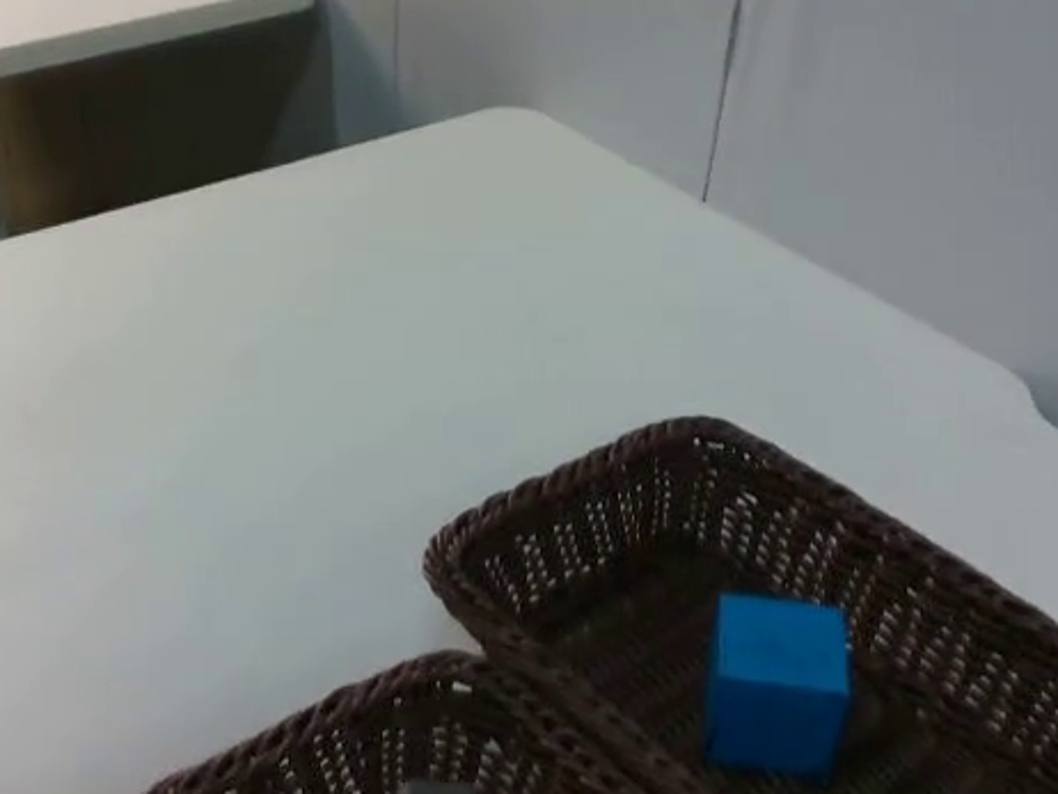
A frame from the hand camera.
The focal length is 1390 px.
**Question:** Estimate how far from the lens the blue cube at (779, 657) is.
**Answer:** 54.7 cm

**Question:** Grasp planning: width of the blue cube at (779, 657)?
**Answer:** 5.1 cm

